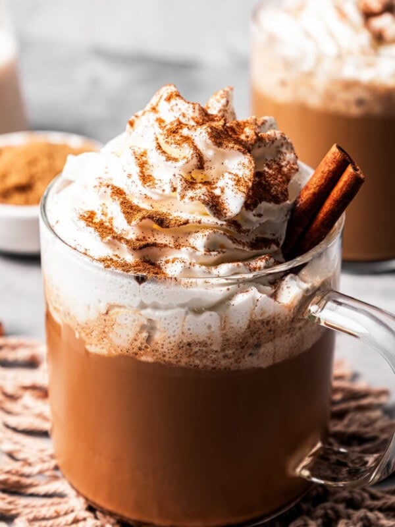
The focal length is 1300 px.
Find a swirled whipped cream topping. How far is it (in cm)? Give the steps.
Location: (181, 192)
Edge pixels: (47, 211), (307, 174)
Size in the image = √((307 - 47)² + (211 - 174)²) = 263 px
Actual size ≈ 7.5 cm
Depth = focal length · actual size / size in the image = 1300 · 7.5 / 263 = 37.1 cm
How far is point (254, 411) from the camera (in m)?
0.372
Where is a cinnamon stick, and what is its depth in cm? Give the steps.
Location: (315, 194)
Edge pixels: (283, 253), (341, 148)
Size in the image = √((341 - 283)² + (253 - 148)²) = 120 px
Actual size ≈ 3.5 cm
Depth = focal length · actual size / size in the image = 1300 · 3.5 / 120 = 37.9 cm
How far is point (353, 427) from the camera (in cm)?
44.8
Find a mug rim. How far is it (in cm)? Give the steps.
Location: (224, 278)
Edge pixels: (42, 222), (329, 246)
Size in the image = √((329 - 42)² + (246 - 222)²) = 288 px
Actual size ≈ 8.0 cm
Depth = focal length · actual size / size in the image = 1300 · 8.0 / 288 = 36.1 cm
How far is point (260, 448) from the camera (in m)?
0.378
